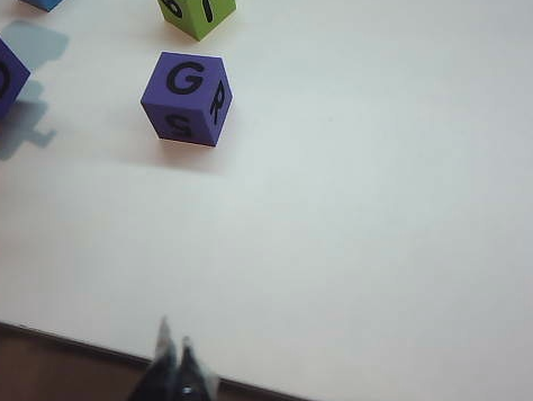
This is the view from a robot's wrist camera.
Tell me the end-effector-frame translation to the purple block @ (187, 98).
0.025 meters left / 0.079 meters down / 0.280 meters forward
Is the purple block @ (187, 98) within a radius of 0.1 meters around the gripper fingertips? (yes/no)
no
